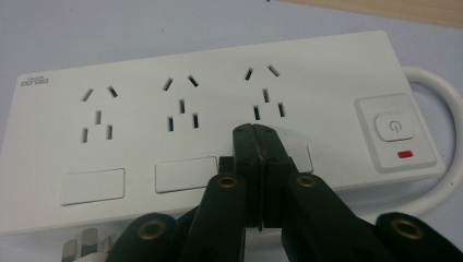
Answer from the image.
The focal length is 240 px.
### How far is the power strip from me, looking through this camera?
About 11.9 cm

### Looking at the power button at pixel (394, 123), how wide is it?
About 1.8 cm

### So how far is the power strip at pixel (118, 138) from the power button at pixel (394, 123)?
About 13.7 cm

